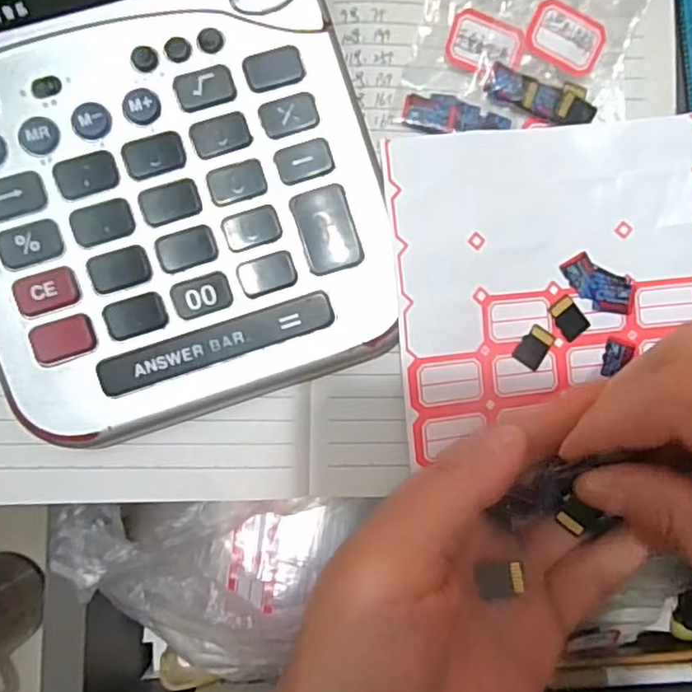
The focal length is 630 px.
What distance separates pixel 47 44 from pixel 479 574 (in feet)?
0.71

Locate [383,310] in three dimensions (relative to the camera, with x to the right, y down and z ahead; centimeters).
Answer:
(1.4, -1.2, 21.5)

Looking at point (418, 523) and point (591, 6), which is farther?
point (591, 6)

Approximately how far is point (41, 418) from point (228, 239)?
83mm

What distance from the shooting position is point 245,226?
0.21 metres

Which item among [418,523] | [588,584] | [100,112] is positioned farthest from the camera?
[100,112]

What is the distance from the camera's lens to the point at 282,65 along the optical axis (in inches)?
8.40

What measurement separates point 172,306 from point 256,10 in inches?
4.01

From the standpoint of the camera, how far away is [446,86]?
0.23 metres

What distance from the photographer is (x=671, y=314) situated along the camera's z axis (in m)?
0.22

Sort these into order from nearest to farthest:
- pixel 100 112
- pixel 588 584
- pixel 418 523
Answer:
pixel 418 523 → pixel 588 584 → pixel 100 112

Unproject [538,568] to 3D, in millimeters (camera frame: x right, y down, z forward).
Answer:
(63, 71, 200)

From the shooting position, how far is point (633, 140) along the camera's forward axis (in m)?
0.22

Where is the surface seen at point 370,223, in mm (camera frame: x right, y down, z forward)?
(9, -42, 214)

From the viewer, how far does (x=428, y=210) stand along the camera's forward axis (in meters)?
0.22

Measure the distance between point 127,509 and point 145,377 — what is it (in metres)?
0.12

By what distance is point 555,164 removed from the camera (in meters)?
0.22

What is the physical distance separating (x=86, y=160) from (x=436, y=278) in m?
0.12

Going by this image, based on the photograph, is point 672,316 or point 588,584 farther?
point 672,316

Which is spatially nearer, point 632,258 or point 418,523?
point 418,523

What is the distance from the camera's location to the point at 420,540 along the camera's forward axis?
0.17 m

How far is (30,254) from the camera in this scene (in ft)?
0.70

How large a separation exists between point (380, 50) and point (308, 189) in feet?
0.21
